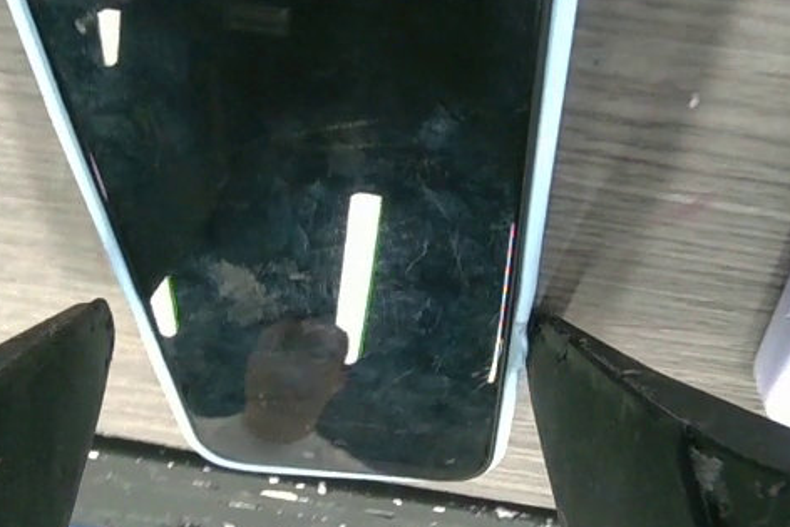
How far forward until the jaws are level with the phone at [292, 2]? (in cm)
0.6
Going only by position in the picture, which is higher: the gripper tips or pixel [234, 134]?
Pixel [234, 134]
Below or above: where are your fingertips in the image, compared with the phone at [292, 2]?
Below
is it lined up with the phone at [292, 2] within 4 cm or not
No
